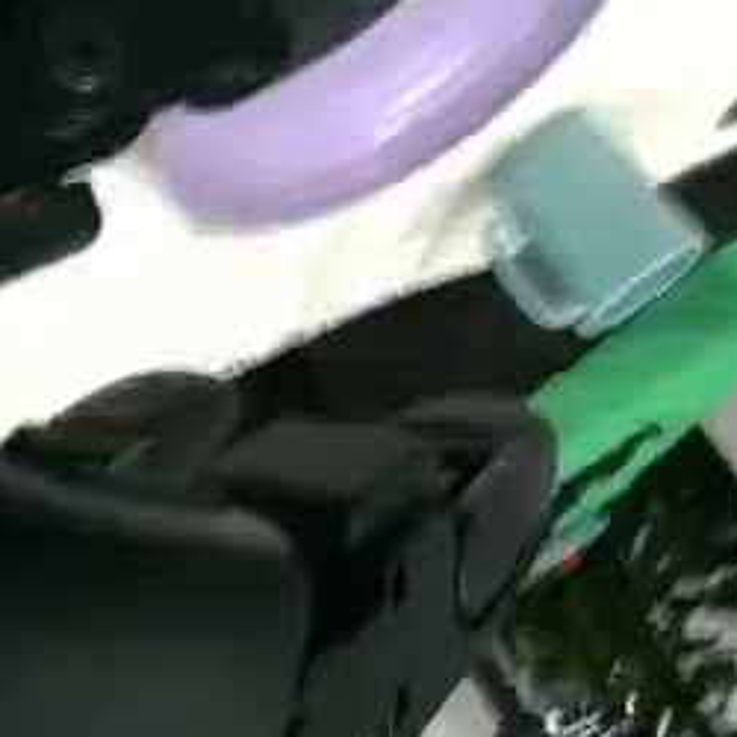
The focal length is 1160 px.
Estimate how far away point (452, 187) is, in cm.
60.4
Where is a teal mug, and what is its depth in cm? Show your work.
Position in the image: (585, 240)
Opposite edges: (513, 297), (638, 172)
Size in the image = sqrt((638 - 513)^2 + (297 - 172)^2) = 177 px
Actual size: about 9.3 cm
Depth = focal length * actual size / size in the image = 1160 * 9.3 / 177 = 60.9 cm
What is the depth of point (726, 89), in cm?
73.7
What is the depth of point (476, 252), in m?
0.721
